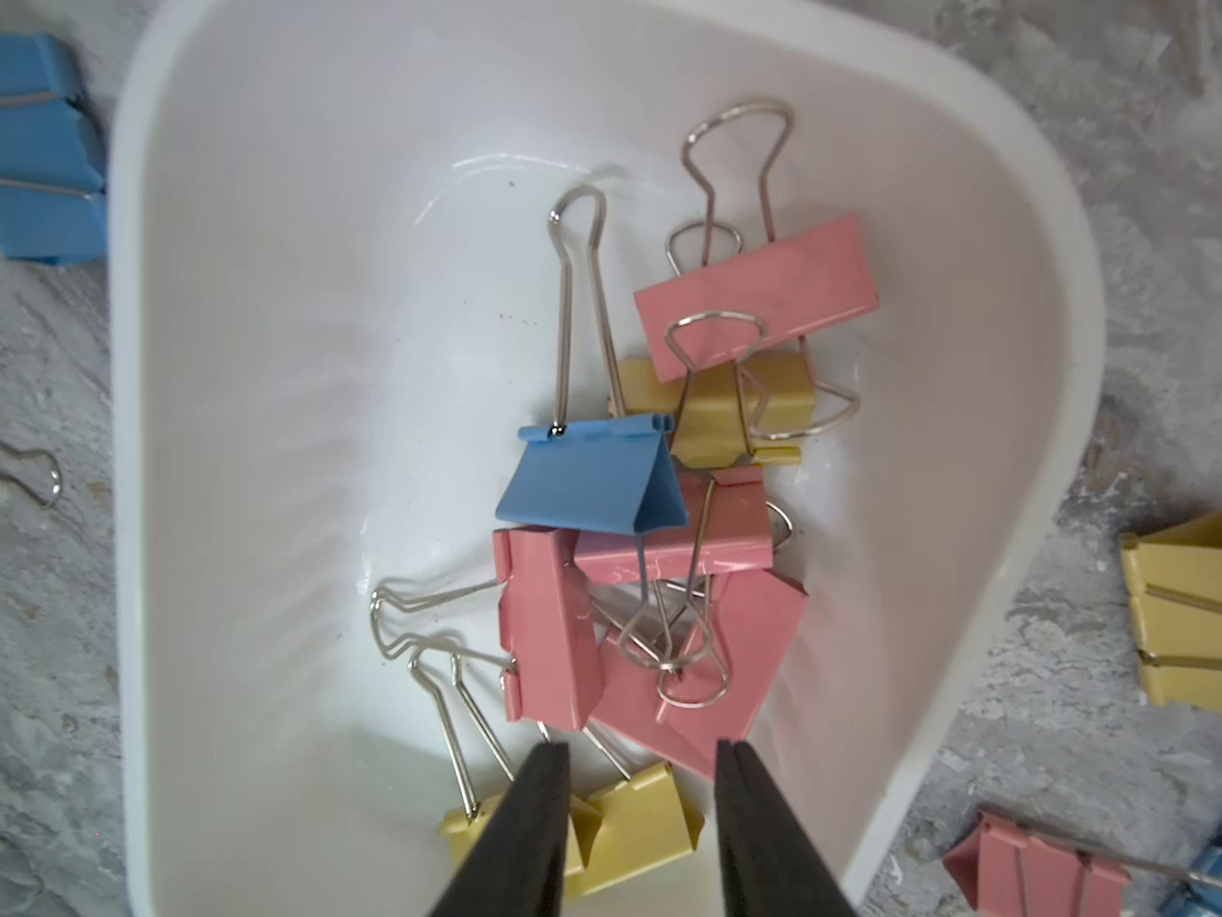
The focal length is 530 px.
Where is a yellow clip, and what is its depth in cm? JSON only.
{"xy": [648, 834], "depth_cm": 17.4}
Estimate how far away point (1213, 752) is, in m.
0.171
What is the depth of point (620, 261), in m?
0.141
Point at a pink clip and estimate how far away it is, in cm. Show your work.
Location: (543, 603)
Edge pixels: (499, 633), (592, 625)
Apparent size = sqrt((592 - 499)^2 + (633 - 625)^2) = 93 px
True size: about 2.6 cm
Depth = focal length * true size / apparent size = 530 * 2.6 / 93 = 14.8 cm
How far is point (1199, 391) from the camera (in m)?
0.142
